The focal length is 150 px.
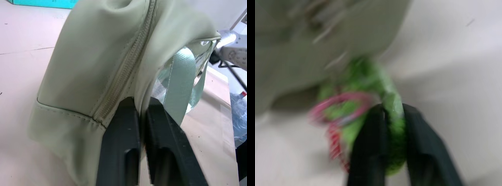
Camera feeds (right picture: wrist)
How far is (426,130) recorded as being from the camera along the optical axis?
68mm

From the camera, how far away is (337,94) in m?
0.096

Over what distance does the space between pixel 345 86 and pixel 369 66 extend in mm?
20

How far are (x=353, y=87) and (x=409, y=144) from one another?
0.161 feet

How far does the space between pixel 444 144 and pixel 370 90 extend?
0.050 m

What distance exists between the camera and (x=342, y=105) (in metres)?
0.095

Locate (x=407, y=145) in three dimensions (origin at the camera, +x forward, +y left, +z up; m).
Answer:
(0.071, -0.015, -0.025)

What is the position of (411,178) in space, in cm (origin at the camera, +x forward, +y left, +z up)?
(6.9, -1.6, -3.9)

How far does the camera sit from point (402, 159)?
7.3 cm

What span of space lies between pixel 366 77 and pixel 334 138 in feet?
0.151

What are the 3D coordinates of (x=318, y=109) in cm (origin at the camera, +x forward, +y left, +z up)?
(9.8, 3.7, -1.0)

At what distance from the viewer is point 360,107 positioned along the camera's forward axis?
0.305 ft

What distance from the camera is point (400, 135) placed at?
7.3 centimetres

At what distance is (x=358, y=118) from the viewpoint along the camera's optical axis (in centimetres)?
9.2

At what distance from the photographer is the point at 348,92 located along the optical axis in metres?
0.096

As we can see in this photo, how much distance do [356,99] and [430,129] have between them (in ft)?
0.153

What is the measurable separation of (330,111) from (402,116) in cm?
4.6

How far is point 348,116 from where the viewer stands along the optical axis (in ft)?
0.307
